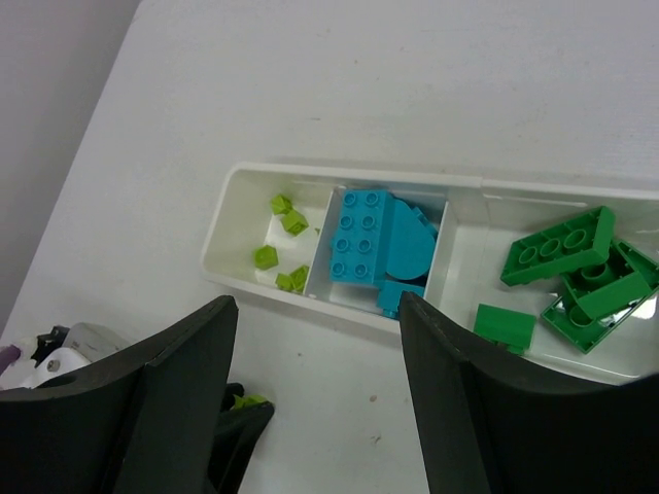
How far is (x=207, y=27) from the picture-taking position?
19.95 inches

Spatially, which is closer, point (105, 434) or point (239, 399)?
point (105, 434)

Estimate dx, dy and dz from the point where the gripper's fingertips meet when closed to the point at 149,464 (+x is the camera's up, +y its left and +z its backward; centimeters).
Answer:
(-2.3, 3.0, 7.0)

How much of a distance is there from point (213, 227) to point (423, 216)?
6.40 inches

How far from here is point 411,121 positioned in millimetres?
336

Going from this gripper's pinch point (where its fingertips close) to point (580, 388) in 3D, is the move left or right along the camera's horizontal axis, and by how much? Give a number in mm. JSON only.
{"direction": "right", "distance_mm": 42}

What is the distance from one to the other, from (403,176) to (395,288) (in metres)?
0.072

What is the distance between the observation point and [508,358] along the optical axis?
0.085 metres

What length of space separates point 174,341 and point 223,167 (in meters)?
0.352

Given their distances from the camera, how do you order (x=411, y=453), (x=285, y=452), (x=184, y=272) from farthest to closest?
(x=184, y=272)
(x=285, y=452)
(x=411, y=453)

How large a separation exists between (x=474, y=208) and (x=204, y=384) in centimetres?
20.7

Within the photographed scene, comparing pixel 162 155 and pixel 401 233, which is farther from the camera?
pixel 162 155

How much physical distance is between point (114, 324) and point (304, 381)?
0.822ft

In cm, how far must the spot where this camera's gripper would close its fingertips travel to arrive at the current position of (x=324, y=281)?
16.1

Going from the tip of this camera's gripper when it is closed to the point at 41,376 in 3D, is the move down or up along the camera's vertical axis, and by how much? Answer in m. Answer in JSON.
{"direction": "down", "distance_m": 0.038}

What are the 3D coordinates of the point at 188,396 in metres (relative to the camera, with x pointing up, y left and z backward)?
(-0.036, 0.035, -0.100)

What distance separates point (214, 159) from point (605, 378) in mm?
389

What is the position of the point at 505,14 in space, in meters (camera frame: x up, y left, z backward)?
(0.188, -0.138, -0.321)

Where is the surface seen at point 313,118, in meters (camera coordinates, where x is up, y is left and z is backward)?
(0.124, 0.017, -0.386)

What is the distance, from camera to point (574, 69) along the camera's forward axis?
28.5cm

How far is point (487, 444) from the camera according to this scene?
0.067 metres

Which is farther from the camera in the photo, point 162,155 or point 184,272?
point 162,155

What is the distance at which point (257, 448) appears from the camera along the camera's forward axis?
324mm

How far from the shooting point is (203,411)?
111 millimetres

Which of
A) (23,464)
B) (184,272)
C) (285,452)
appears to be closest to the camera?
(23,464)

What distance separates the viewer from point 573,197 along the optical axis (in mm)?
214

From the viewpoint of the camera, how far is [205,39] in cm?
50.2
